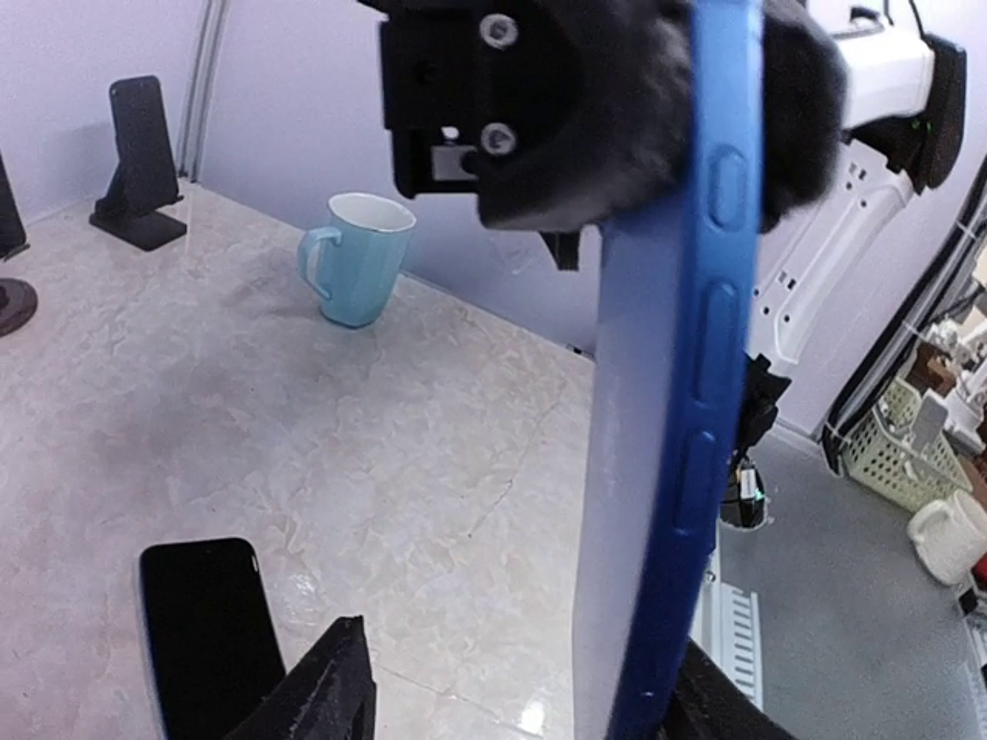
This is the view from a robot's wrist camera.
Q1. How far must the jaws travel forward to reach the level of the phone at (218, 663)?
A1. Around 7.7 centimetres to go.

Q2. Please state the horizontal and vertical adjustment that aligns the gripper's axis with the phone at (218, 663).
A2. Move 14.3 centimetres left and 14.8 centimetres down to align with the phone at (218, 663).

